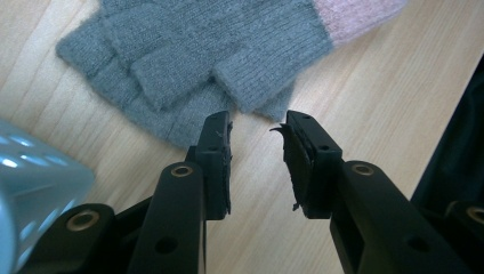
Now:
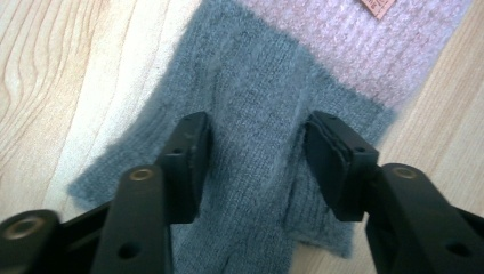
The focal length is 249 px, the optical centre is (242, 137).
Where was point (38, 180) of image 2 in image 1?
[16, 32]
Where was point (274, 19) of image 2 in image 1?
out of view
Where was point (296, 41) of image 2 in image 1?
out of view
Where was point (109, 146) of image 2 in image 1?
[95, 15]
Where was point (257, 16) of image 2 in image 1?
out of view
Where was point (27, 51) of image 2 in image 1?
out of view
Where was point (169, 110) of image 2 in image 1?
out of view
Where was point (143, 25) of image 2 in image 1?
out of view
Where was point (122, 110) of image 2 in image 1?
out of view
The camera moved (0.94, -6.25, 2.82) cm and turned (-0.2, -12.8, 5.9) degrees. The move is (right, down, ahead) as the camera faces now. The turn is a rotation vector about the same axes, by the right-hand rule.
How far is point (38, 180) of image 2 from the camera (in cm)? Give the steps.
Match in image 1: (16, 32)
Lens distortion: small
Corrected for the turn = (16, 32) rotated by (0.2, 12.8, -5.9) degrees = (94, 65)
Disparity in y = 65 − 180 = -115 px
Pixels from centre = 65 − 137 = -72 px
Depth = (focal length × move down − pixels from centre × move ahead) / disparity = (249 × (-6.25) − (-72) × 2.82) / (-115) = (-1556.25 − (-203.04)) / (-115) = -1353.21 / (-115) = 11.8 cm
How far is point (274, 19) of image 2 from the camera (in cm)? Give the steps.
Match in image 1: out of view, so can't triangulate
Depth by eye ≈ 10.4 cm
